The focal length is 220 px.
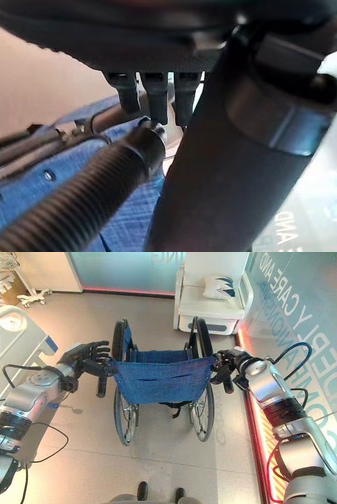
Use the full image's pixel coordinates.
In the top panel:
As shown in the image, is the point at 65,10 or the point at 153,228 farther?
the point at 153,228

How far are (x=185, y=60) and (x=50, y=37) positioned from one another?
37 mm

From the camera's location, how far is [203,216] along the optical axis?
2.52 inches

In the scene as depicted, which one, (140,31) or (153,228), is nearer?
(140,31)

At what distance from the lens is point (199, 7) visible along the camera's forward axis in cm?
4.9

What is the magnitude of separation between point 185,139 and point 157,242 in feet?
0.13

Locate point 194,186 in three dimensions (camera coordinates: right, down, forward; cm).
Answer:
(0.7, 1.7, 6.3)

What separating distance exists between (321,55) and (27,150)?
1.530 feet

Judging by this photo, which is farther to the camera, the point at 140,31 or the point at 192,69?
the point at 192,69

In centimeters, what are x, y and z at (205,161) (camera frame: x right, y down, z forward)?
(1.0, 1.0, 6.0)

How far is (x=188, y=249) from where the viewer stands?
70 mm

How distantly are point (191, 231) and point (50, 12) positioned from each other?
2.64 inches

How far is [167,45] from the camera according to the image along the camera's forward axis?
62 millimetres

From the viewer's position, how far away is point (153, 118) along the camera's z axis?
0.502ft

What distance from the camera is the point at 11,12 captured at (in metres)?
0.05

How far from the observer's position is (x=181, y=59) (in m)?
0.07

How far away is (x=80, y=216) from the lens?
2.80 inches
